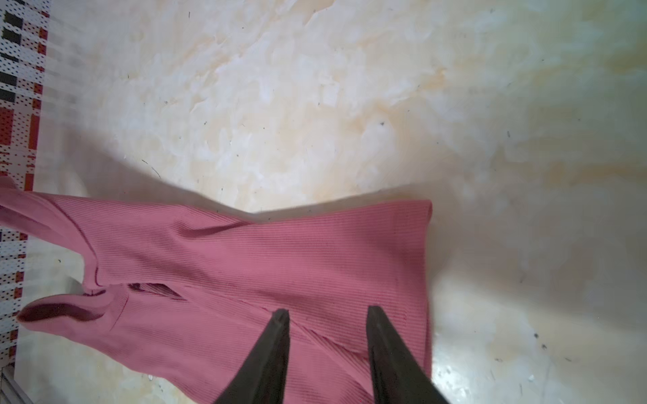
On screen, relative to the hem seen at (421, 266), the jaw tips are lower.
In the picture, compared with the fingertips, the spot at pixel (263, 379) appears lower.
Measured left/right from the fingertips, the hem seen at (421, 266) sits 6 cm right.
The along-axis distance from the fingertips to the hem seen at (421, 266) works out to 4 cm.
